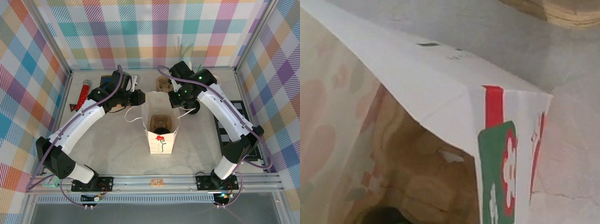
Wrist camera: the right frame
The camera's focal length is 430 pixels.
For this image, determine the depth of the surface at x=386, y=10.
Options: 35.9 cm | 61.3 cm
35.9 cm
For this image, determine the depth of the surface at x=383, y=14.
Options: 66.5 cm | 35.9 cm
35.9 cm
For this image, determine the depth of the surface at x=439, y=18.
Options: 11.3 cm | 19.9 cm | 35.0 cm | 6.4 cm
35.0 cm
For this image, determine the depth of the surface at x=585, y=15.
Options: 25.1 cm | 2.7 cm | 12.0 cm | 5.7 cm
25.1 cm
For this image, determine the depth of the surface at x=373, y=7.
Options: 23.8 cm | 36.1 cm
36.1 cm
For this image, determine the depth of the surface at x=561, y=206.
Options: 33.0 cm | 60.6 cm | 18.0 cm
33.0 cm
